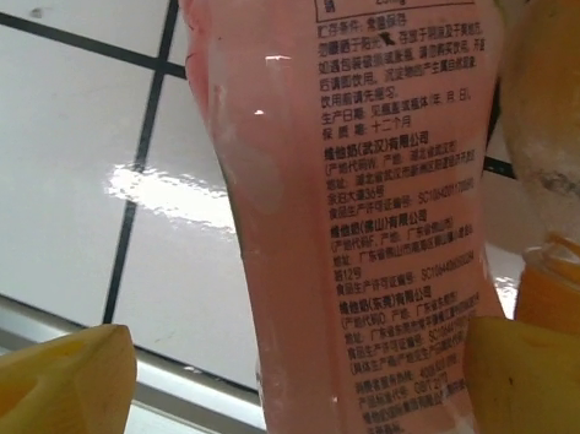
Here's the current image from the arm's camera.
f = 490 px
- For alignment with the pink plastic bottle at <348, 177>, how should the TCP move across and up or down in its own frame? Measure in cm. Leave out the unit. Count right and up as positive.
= [0.8, 3.4]
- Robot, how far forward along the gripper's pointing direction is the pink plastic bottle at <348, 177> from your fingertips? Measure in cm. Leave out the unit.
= 0.5
